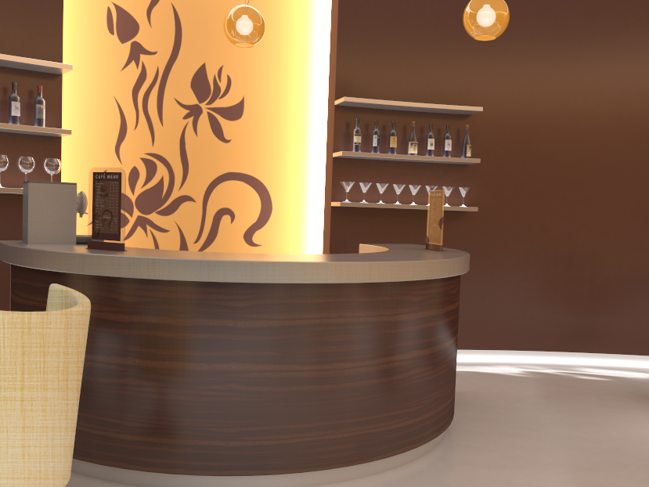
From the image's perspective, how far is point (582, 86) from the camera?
248 inches

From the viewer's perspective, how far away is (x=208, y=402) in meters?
3.20

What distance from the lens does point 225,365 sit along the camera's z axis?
3196 millimetres

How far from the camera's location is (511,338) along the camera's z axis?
641 cm

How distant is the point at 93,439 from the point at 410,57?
425 cm

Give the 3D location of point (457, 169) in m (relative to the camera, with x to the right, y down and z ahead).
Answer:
(1.20, -0.67, 6.27)

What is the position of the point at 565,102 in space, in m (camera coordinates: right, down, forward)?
(2.20, -1.29, 6.32)

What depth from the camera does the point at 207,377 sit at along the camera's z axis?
320 cm

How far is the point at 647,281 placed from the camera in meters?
6.35

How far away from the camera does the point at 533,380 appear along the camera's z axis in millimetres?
5674

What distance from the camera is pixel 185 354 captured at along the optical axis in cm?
320

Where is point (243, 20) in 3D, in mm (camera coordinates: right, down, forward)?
(-562, -1554, 4868)

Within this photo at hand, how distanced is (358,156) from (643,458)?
3170 mm

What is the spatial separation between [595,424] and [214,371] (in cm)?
271

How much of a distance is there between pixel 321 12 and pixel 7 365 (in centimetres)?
537

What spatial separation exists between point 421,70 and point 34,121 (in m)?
3.24

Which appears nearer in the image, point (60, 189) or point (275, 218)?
point (60, 189)

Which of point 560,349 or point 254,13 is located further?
point 560,349

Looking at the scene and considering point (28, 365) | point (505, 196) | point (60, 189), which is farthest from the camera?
point (505, 196)

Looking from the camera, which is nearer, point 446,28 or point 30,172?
point 30,172

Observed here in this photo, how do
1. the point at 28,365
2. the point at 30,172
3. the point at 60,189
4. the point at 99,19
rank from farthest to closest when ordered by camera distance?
the point at 99,19 > the point at 30,172 > the point at 60,189 > the point at 28,365

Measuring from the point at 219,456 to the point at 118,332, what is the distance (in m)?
0.75

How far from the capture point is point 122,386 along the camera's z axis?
3257 millimetres
